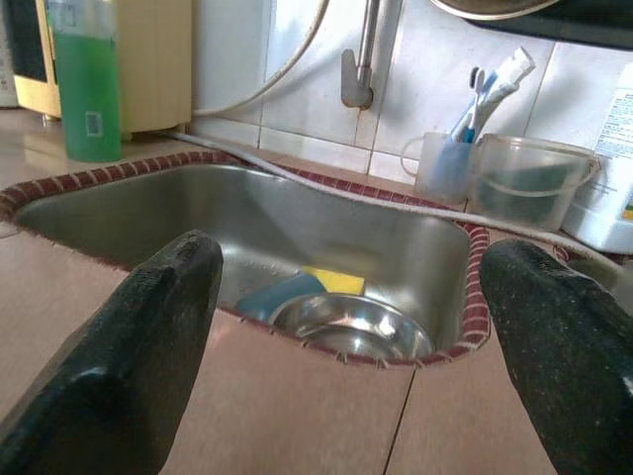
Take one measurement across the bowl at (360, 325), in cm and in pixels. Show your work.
Physical size ≈ 14.0 cm
Edge pixels: (274, 313), (428, 336)
Apparent size = √((428 − 274)² + (336 − 313)²) = 156 px
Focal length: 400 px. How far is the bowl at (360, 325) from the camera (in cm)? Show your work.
Depth = focal length × physical size / apparent size = 400 × 14.0 / 156 = 35.9 cm
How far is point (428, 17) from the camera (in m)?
0.49
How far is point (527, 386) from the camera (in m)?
0.08
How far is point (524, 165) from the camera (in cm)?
39.9
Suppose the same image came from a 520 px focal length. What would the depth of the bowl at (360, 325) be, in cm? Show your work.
Depth = focal length × physical size / apparent size = 520 × 14.0 / 156 = 46.7 cm
